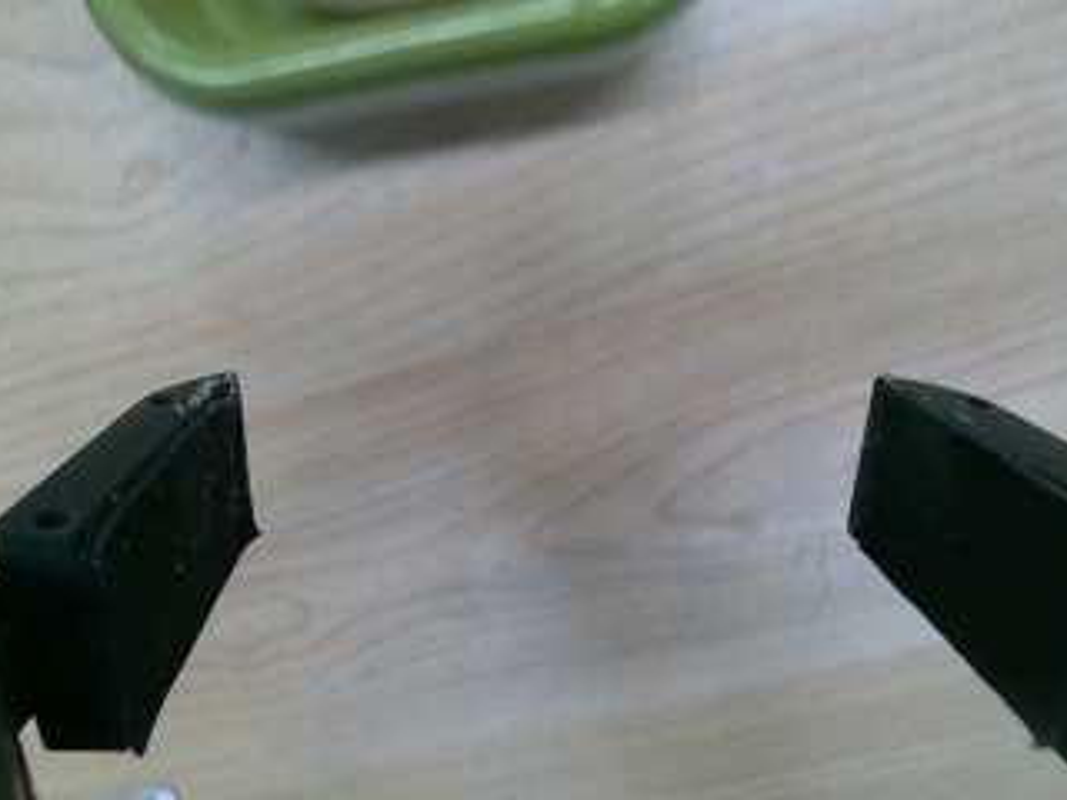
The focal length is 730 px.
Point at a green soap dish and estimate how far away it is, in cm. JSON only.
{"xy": [258, 58], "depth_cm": 10.3}
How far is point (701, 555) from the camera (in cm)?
15.4
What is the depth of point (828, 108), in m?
0.130
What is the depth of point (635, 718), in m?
0.166
